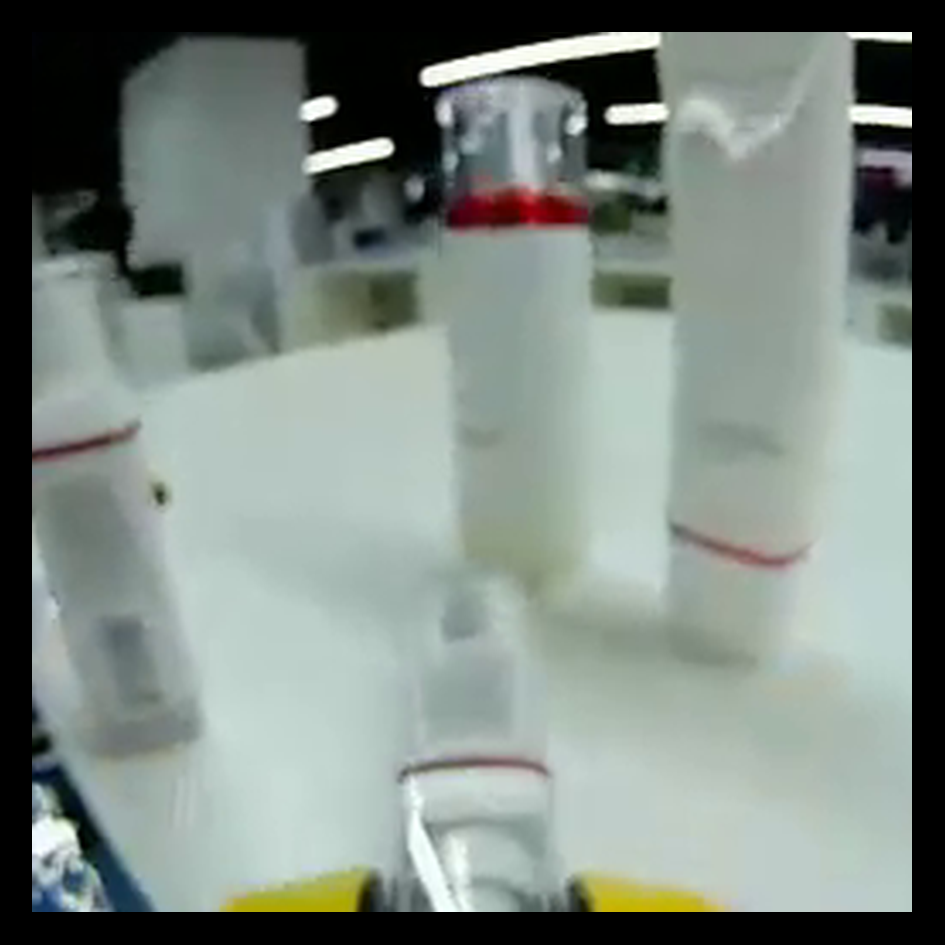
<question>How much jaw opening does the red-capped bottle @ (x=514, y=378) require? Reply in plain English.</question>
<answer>The red-capped bottle @ (x=514, y=378) is roughly 4.5 centimetres across.</answer>
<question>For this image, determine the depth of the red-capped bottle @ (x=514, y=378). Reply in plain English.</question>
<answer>Relative to the camera, the red-capped bottle @ (x=514, y=378) sits at a depth of 21.4 centimetres.</answer>
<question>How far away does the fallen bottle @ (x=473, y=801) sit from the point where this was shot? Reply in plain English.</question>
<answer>The fallen bottle @ (x=473, y=801) has a depth from the camera of 12.2 centimetres.</answer>
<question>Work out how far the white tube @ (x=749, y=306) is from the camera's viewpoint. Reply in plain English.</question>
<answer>The camera's distance to the white tube @ (x=749, y=306) comes out to 16.1 centimetres.</answer>
